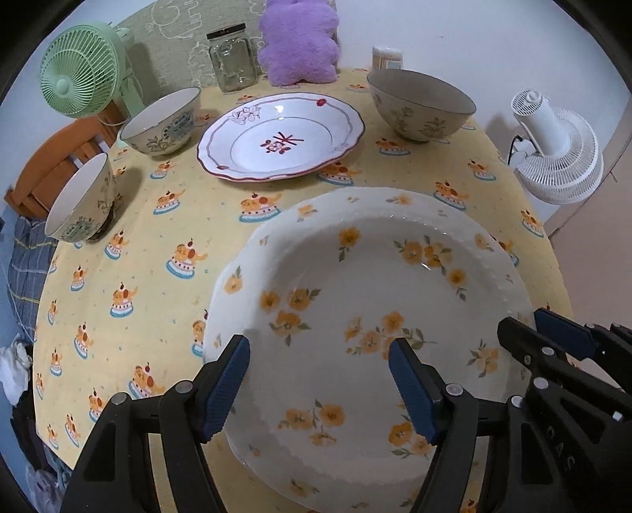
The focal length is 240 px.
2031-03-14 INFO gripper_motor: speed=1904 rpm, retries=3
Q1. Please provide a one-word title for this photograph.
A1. Tableware

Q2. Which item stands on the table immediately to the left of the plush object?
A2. A glass jar with a dark lid

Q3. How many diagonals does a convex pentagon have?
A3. Five diagonals

Q4. What's the camera depth reading for the spot at column 142, row 189 in inches?
A4. 9.5 in

Q5. How far from the camera would you say the spot at column 437, row 465 is in inches?
A5. 1.6 in

Q6. How far back from the lens is the floral plate near column 367, row 291 in inches?
A6. 6.1 in

Q7. Please tell me the depth of the red-rimmed plate near column 281, row 138 as seen from the camera. Measure in inches.
A7. 9.7 in

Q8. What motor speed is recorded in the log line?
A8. The recorded motor speed is 1904 rpm.

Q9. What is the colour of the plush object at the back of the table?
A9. The plush object is purple.

